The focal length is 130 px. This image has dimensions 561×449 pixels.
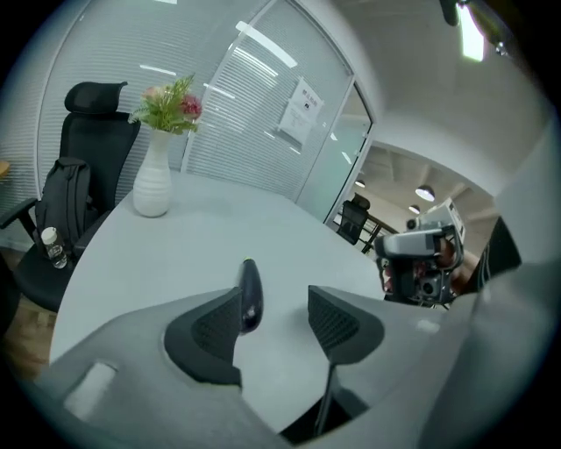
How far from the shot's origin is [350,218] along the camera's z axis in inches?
69.43

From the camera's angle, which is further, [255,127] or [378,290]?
[255,127]

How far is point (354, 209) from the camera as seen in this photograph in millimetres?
1716

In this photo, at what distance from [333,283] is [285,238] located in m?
0.217

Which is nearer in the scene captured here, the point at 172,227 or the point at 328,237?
the point at 172,227

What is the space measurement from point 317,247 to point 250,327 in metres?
0.412

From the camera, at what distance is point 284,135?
0.945 metres

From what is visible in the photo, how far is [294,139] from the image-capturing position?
3.344 feet

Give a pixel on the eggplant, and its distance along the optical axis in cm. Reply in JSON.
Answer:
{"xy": [251, 292], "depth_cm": 17.3}

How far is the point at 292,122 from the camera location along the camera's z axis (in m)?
0.909

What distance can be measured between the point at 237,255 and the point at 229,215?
0.202m

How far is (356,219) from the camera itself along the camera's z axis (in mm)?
1747

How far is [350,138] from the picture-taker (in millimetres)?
1474

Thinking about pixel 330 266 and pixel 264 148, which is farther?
pixel 264 148

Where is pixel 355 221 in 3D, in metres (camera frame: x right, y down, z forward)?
(1.097, -0.034, 1.755)

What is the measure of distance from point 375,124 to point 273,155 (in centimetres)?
201.7

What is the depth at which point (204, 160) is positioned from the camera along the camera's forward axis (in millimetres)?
724

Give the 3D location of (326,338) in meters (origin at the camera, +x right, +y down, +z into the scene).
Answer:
(0.030, 0.074, 0.067)
